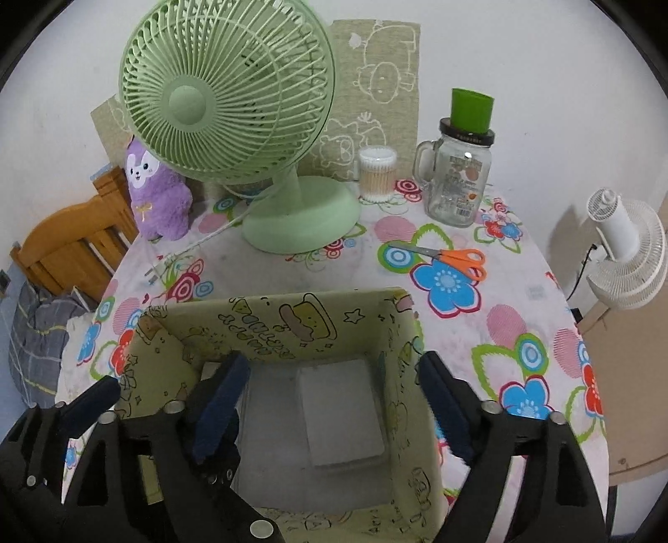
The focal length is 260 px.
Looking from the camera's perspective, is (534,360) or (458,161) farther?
(458,161)

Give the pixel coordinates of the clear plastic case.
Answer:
(340, 414)

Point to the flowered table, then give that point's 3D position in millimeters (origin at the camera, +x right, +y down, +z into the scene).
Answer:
[267, 267], at (-79, -22, 310)

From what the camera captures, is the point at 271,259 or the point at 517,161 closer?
the point at 271,259

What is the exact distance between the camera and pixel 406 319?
0.142 m

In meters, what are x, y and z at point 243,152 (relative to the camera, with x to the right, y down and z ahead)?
(-0.073, -0.111, 0.184)

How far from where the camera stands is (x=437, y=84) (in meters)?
0.282

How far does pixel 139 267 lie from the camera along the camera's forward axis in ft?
1.135

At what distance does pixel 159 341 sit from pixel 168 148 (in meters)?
0.174

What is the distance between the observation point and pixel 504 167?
38.4 centimetres

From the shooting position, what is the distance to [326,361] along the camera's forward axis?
7.88 inches

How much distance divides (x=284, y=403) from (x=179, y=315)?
111 mm

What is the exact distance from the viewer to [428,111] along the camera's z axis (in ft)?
1.057

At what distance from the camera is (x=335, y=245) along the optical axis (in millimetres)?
322

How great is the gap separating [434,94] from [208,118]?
1.124ft

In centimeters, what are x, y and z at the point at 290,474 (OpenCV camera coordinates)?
(-3.3, 14.9, 16.1)

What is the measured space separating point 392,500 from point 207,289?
0.302 meters

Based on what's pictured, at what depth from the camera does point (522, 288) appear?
0.832 ft

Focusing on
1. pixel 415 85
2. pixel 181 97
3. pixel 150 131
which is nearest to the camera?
pixel 181 97
